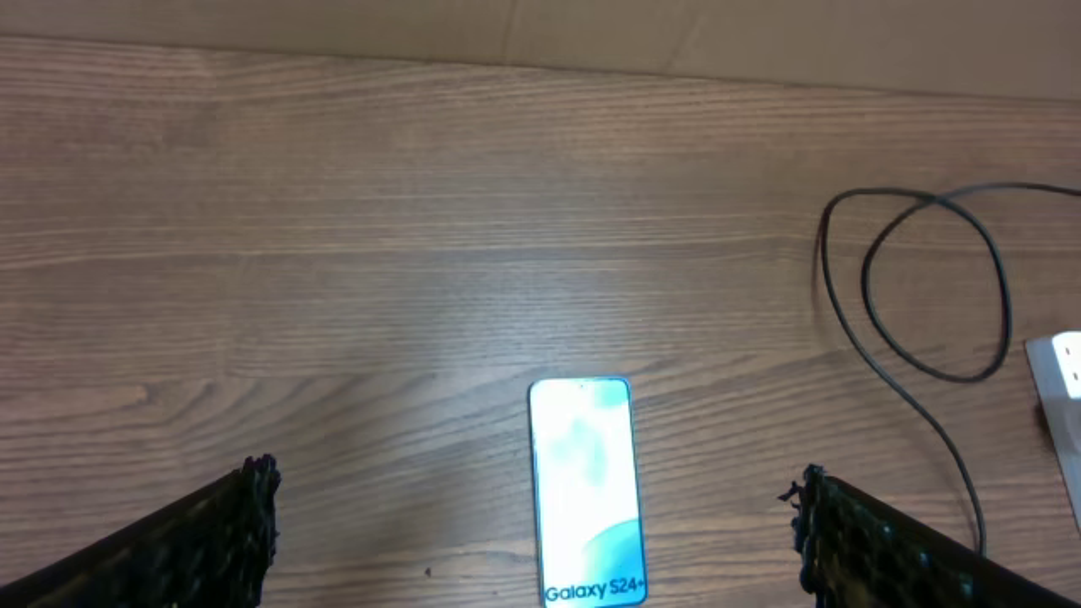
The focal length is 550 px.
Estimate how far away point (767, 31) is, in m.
0.45
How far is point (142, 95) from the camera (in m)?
0.40
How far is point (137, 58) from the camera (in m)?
0.40
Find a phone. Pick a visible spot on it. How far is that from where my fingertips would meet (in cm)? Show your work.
Where the fingertips would meet: at (536, 499), depth ≈ 9.5 cm
Phone: at (592, 542), depth ≈ 37.9 cm
Forward = object depth − fingertip depth = 37.9 − 9.5 = 28.4 cm
Right of the fingertips ≈ 3.6 cm
Down from the fingertips ≈ 13.1 cm
Distance = √(forward² + right² + down²) = √(28.4² + 3.6² + 13.1²) = 31.5 cm
